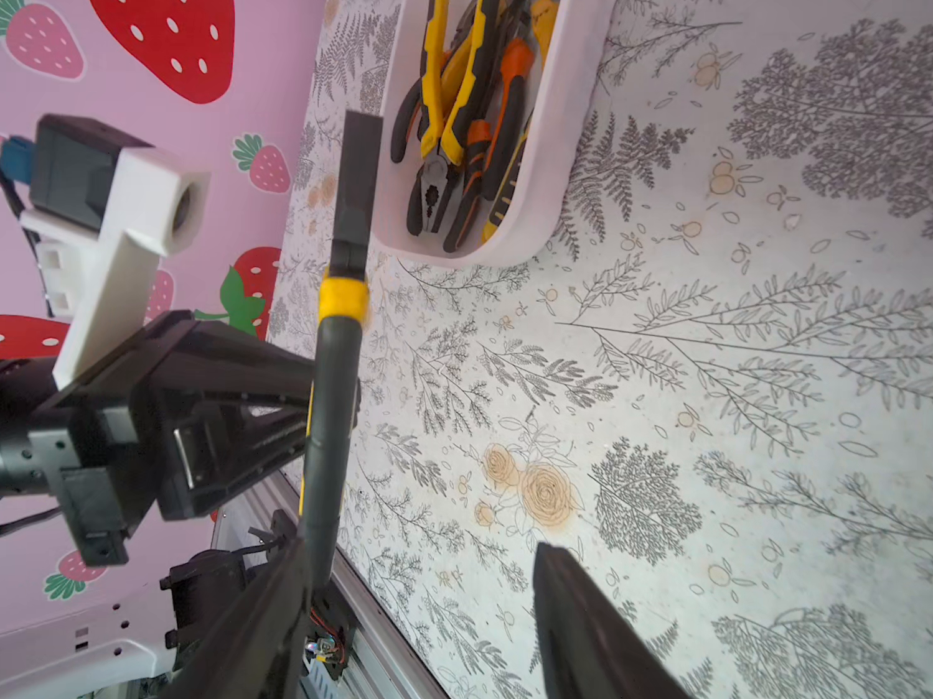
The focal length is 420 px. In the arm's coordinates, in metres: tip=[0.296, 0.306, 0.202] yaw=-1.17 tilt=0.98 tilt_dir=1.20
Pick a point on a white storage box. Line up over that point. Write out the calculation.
White storage box: at (571, 134)
Going straight down, the gripper lands at: (683, 481)
Error right in the image ≈ -0.039 m
Error up in the image ≈ 0.197 m
Image right, in the arm's axes = (cos(yaw), sin(yaw)) = (cos(-1.17), sin(-1.17)) = (0.390, -0.921)
Image up, in the arm's axes = (-sin(yaw), cos(yaw)) = (0.921, 0.390)
Move = error right × image right + error up × image up = -0.039 × (0.390, -0.921) + 0.197 × (0.921, 0.390) = (0.166, 0.113) m
Target = tip + move = (0.296, 0.306) + (0.166, 0.113) = (0.462, 0.419) m
Length of the move = √(0.166² + 0.113²) = 0.201 m
Already lined up (within 0.02 m)? 0.201 ≥ 0.02, so no
